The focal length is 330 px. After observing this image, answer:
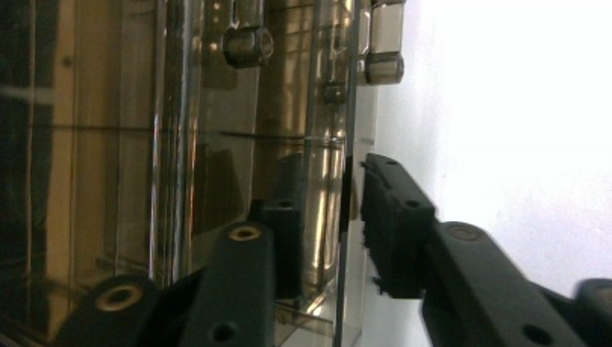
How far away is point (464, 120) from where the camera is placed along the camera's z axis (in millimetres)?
145

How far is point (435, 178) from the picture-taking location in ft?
0.50

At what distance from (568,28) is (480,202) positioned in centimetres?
7.6

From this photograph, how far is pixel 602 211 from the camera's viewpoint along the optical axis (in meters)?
0.13

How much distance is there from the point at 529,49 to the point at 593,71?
0.93 inches

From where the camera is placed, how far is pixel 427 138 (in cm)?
15.2

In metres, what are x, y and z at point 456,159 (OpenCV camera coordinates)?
(0.067, -0.006, 0.147)

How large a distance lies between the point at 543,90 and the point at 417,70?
0.166 ft

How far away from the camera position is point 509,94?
138 millimetres

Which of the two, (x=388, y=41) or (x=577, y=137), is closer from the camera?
(x=388, y=41)

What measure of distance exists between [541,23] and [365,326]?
0.16 metres

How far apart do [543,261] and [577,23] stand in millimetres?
95

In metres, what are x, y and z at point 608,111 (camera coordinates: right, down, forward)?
(0.115, -0.024, 0.125)

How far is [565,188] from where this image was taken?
132 millimetres

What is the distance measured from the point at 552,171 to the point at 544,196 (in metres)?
0.01

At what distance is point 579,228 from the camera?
0.13 m

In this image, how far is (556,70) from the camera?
5.16 inches

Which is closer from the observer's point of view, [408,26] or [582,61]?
[582,61]

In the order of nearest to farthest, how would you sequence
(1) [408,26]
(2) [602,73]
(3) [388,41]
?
(3) [388,41] < (2) [602,73] < (1) [408,26]

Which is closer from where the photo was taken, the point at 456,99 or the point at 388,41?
the point at 388,41

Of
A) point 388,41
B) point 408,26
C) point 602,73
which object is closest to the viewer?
point 388,41

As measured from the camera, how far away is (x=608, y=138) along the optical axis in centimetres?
12.6

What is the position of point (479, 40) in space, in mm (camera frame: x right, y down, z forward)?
(75, -58, 141)
